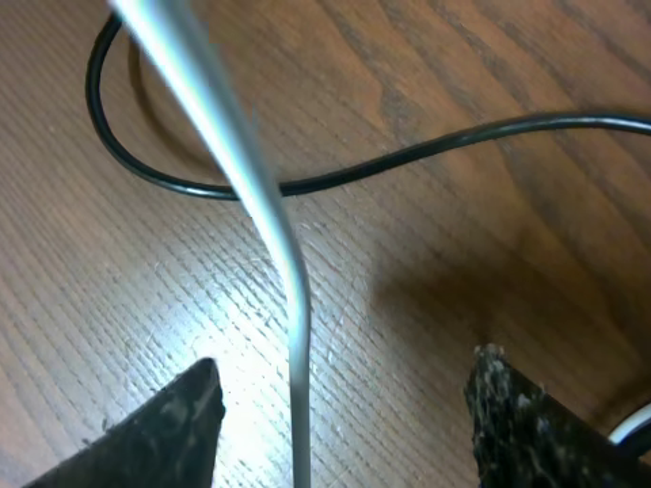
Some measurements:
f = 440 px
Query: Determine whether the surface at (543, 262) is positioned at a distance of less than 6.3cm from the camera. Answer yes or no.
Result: no
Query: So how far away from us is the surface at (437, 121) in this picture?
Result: 13.7cm
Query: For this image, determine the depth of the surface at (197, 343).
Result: 15.9cm
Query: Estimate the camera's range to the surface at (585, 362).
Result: 12.7cm
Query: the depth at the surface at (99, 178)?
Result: 16.9cm
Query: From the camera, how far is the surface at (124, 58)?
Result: 16.6cm
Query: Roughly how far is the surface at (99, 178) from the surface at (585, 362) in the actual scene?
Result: 17.8cm
